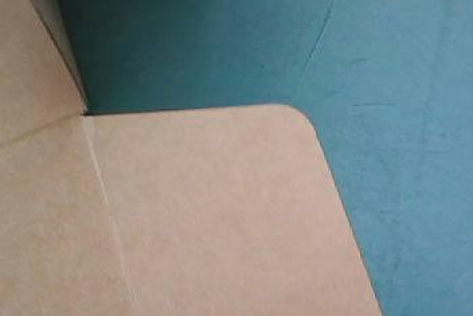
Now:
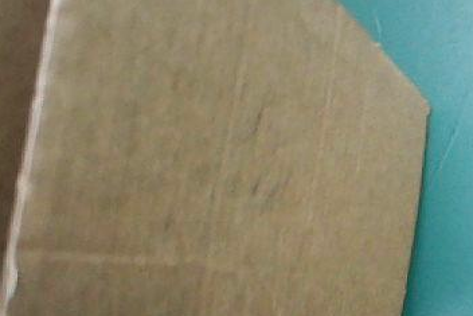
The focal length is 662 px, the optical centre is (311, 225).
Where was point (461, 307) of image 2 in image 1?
[337, 156]
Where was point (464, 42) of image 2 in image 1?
out of view
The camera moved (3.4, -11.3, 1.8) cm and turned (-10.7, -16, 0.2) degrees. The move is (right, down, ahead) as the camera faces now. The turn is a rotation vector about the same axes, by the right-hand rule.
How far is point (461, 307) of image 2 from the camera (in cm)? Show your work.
In image 1: (337, 156)
Lens distortion: small
With the camera's turn undone = (337, 156) rotated by (10.7, 16, -0.2) degrees = (534, 18)
Shift in y = 18 - 307 = -289 px
Pixels from centre = 18 - 225 = -207 px
Depth = (focal length * move down - pixels from centre * move ahead) / shift = (662 * (-11.3) - (-207) * 1.8) / (-289) = (-7480.6 - (-372.6)) / (-289) = -7108 / (-289) = 24.6 cm
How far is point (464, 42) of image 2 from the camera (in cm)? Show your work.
In image 1: out of view, so can't triangulate
Estimated depth ≈ 24.8 cm
